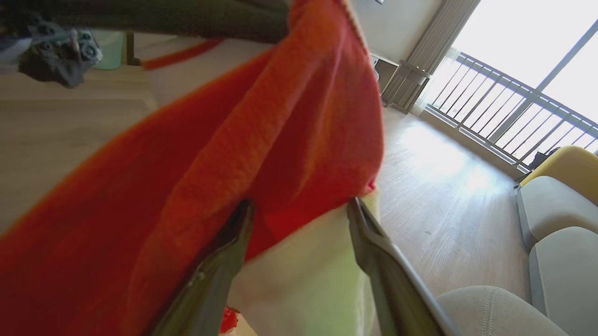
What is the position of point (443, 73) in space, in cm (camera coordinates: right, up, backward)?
(188.6, 122.3, -295.0)

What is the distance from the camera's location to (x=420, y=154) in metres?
1.896

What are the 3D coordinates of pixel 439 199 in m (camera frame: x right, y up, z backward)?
(0.853, -0.198, -1.378)

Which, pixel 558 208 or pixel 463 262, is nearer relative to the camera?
pixel 463 262

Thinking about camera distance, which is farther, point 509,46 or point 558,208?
point 509,46

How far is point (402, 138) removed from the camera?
2042mm

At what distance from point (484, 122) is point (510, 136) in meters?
0.313

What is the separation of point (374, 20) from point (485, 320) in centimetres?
248.5

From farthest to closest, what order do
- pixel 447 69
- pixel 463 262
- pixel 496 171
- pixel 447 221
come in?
pixel 447 69
pixel 496 171
pixel 447 221
pixel 463 262

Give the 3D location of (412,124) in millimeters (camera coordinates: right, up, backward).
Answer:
(1288, 478, -2592)

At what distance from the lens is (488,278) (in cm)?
97.7

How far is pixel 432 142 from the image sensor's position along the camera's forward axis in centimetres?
234.7

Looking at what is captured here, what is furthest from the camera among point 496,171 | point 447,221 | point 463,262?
point 496,171

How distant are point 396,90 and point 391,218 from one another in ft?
7.669

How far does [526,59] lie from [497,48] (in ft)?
1.028

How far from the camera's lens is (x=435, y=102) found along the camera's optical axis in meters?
3.113

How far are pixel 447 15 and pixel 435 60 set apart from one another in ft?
1.704

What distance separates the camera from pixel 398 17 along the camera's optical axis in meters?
2.362

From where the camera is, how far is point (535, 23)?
235.4 cm

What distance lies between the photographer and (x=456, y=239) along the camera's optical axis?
111.4 cm

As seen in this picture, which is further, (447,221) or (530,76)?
(530,76)

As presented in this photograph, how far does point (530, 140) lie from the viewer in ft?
8.406

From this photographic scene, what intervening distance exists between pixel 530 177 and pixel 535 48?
151.3 centimetres
